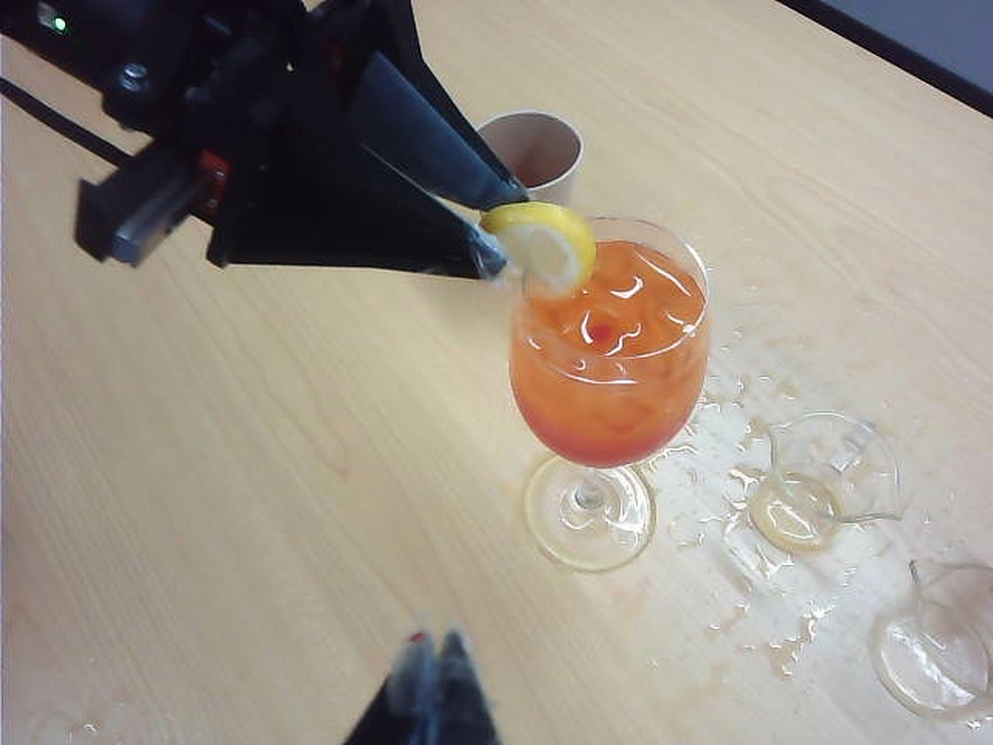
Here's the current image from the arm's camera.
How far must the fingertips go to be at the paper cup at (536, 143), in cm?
42.4 centimeters.
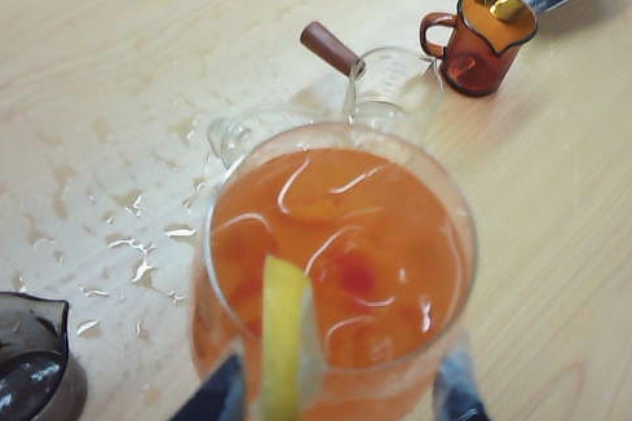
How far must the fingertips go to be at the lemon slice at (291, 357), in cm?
1.0 centimeters.
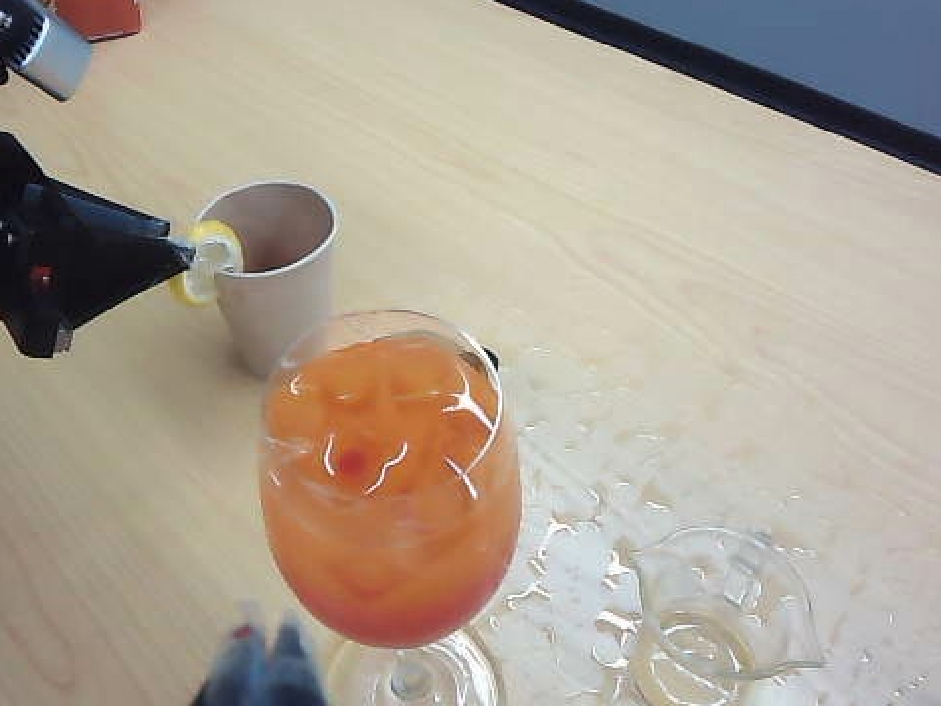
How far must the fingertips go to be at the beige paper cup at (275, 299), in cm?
34.8 centimeters.
